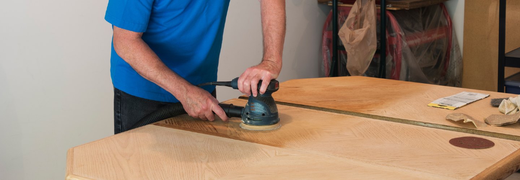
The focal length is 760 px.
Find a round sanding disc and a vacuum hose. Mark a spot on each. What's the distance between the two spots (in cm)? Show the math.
Round sanding disc: pixel (471, 142), depth ≈ 216.7 cm
Vacuum hose: pixel (181, 111), depth ≈ 246.2 cm
Gap in the image plane ≈ 85.8 cm
Depth gap = 246.2 − 216.7 = 29.5 cm
Distance = √(gap in the image plane² + depth gap²) = √(85.8² + 29.5²) = 90.7 cm
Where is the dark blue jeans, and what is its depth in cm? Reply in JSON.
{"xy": [132, 109], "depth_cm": 263.1}
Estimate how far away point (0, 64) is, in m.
3.090
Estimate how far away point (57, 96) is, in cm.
333.1
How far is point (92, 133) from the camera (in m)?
3.526
